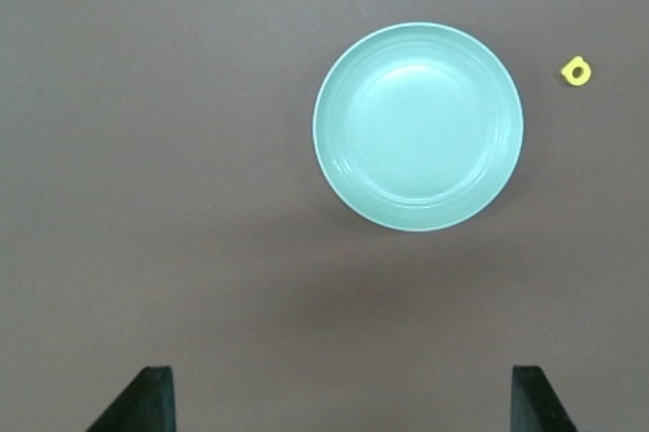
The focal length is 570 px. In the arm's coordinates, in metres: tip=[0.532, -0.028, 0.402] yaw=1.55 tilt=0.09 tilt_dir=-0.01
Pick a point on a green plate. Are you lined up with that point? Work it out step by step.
Green plate: pixel (418, 129)
Where the gripper would land: (369, 152)
Gap right in the picture ≈ 0.047 m
Gap up in the picture ≈ 0.022 m
Picture right, in the arm's axes = (cos(yaw), sin(yaw)) = (cos(1.55), sin(1.55)) = (0.021, 1.000)
Picture up, in the arm's axes = (-sin(yaw), cos(yaw)) = (-1.000, 0.021)
Move = gap right × picture right + gap up × picture up = 0.047 × (0.021, 1.000) + 0.022 × (-1.000, 0.021) = (-0.021, 0.047) m
Goal = tip + move = (0.532, -0.028) + (-0.021, 0.047) = (0.511, 0.019) m
Length of the move = √((-0.021)² + 0.047²) = 0.051 m
Lined up (within 0.02 m)? 0.051 ≥ 0.02, so no
